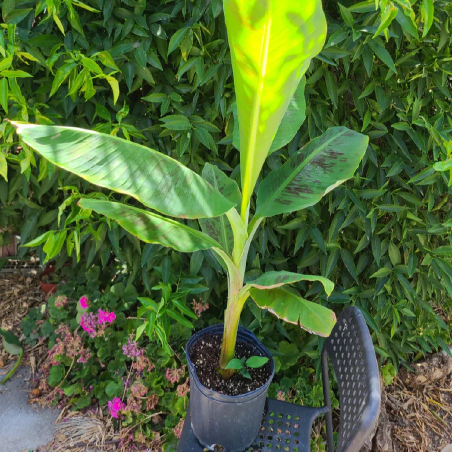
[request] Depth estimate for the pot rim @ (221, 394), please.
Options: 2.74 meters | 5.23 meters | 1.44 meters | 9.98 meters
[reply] 1.44 meters
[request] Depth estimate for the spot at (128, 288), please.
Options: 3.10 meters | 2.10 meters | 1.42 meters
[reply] 2.10 meters
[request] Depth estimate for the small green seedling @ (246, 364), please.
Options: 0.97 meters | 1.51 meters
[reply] 1.51 meters
